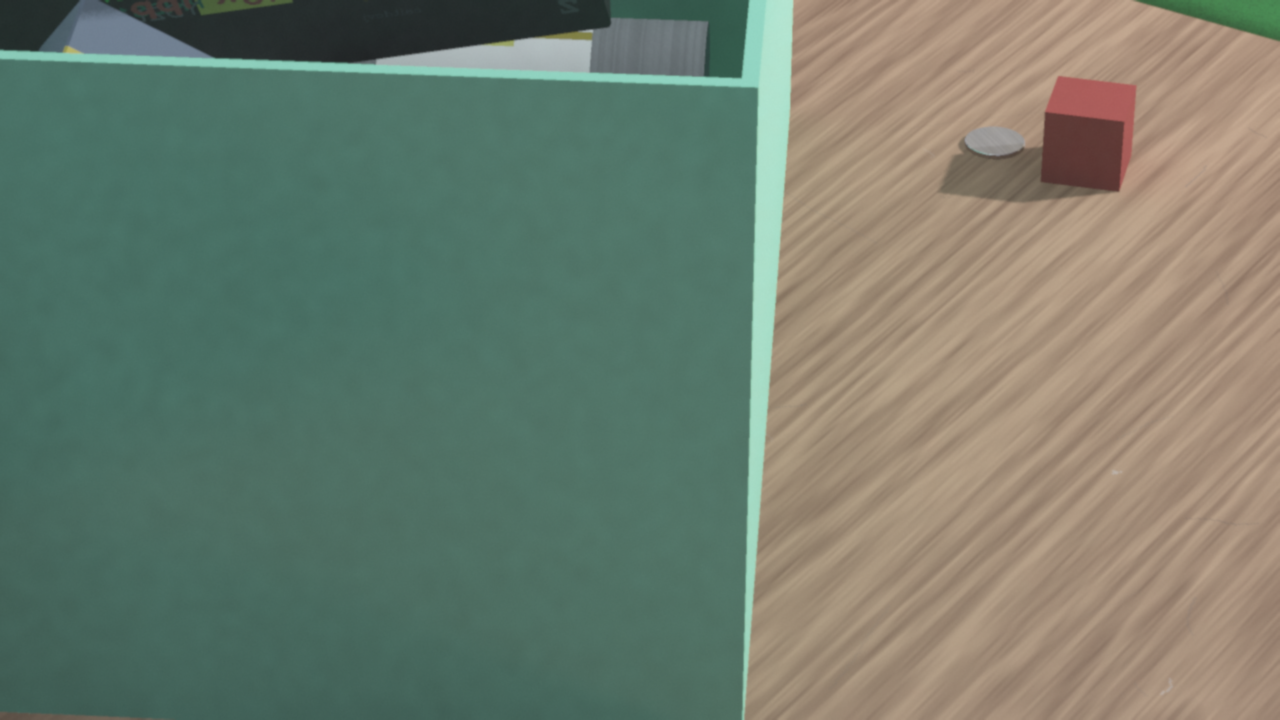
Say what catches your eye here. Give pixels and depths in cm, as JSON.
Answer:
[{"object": "block", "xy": [1088, 133], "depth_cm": 165.9}]

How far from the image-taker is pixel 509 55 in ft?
5.34

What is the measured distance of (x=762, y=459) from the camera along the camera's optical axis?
149.8 centimetres

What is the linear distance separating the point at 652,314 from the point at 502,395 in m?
0.05

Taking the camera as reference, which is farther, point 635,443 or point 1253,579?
point 1253,579

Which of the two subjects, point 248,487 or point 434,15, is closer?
point 248,487

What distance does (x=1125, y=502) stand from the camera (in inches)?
58.73

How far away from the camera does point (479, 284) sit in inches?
51.18

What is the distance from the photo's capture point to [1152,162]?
5.535ft

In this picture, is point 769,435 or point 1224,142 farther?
point 1224,142

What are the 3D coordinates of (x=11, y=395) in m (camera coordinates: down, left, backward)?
(0.010, 0.180, -1.329)

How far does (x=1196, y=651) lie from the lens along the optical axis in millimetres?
1420

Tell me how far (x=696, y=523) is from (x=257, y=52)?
0.27 metres

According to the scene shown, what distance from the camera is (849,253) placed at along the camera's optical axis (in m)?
1.63

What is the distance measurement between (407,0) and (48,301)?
0.732 ft

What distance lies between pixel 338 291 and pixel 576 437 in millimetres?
81

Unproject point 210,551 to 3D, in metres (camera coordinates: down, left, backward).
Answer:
(0.056, 0.125, -1.352)

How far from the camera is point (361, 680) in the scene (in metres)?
1.37
